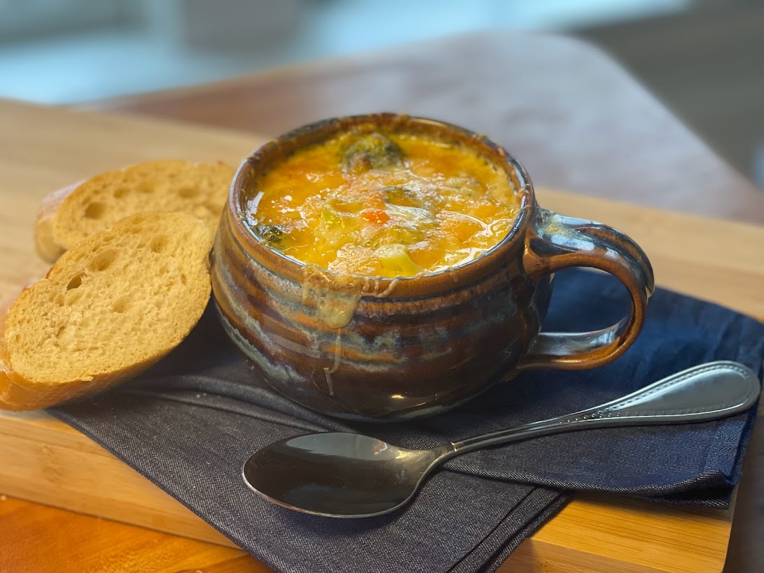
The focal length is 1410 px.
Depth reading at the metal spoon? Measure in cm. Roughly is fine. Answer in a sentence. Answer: As far as I can tell, the metal spoon is 49 centimetres from the camera.
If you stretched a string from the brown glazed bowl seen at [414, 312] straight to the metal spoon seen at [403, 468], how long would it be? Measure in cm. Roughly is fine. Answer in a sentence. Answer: The brown glazed bowl seen at [414, 312] and the metal spoon seen at [403, 468] are 6 centimetres apart.
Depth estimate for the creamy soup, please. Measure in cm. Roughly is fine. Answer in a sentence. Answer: Relative to the camera, the creamy soup sits at a depth of 51 centimetres.
